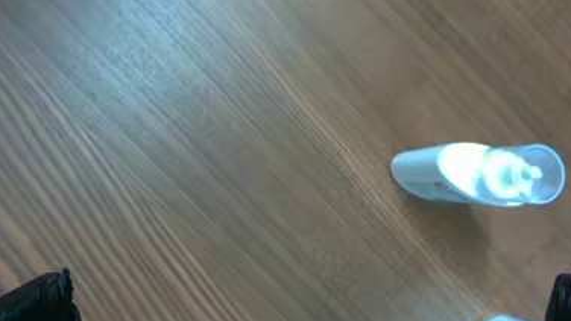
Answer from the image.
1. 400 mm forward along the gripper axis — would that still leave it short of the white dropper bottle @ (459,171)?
No.
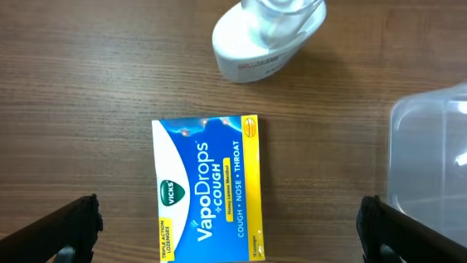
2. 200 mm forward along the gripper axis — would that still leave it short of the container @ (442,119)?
No.
